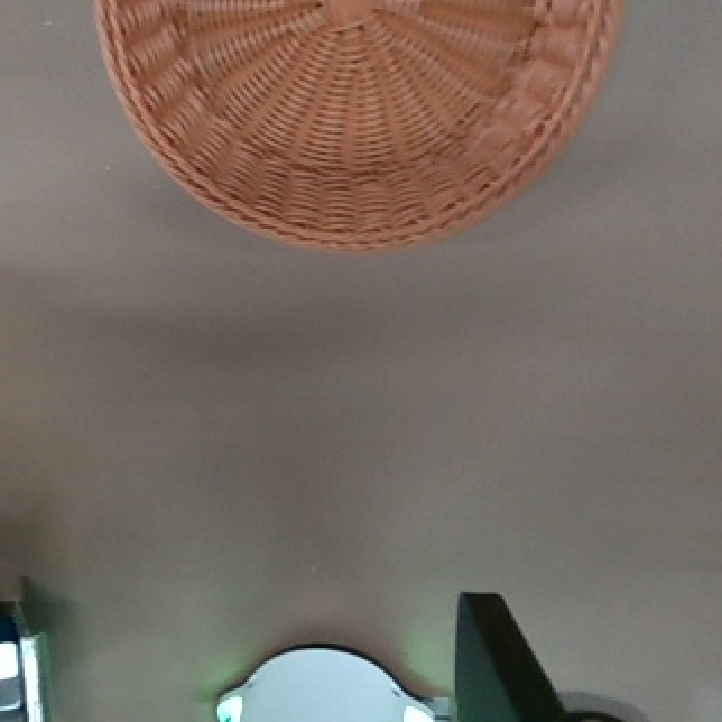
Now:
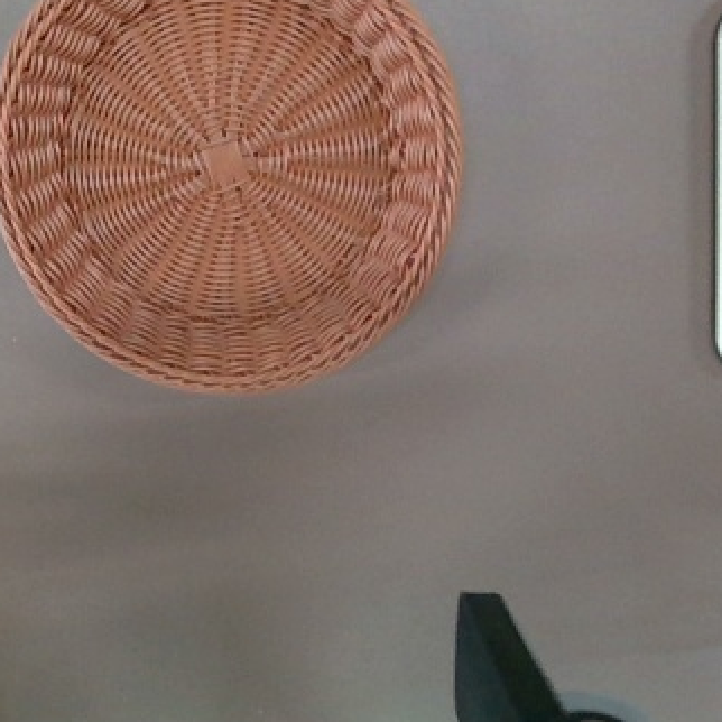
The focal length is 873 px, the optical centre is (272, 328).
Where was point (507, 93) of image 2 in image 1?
out of view
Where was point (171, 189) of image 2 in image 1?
[287, 21]
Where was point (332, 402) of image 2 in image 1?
[430, 272]
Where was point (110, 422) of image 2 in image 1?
[196, 266]
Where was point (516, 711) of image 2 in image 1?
on the gripper
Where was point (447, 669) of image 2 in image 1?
[507, 556]
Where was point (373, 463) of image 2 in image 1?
[464, 341]
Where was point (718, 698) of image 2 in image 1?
out of view
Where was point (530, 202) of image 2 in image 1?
[685, 77]
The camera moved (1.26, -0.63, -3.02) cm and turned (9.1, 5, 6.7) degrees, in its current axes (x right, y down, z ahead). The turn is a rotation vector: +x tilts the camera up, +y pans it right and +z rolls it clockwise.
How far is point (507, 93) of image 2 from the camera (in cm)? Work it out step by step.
In image 1: out of view, so can't triangulate
Depth ≈ 57.5 cm
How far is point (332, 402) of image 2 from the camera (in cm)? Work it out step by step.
In image 1: (430, 272)
Lens distortion: small
Corrected for the turn = (430, 272) rotated by (-9.1, -5, -6.7) degrees = (353, 397)
Parallax in x = 353 - 332 = 21 px
Pixels from centre = 353 - 272 = 81 px
Depth = (focal length · move right - pixels from centre · move ahead) / parallax = (873 · 1.26 - 81 · (-3.02)) / 21 = (1099.98 - (-244.62)) / 21 = 1344.6 / 21 = 64.0 cm
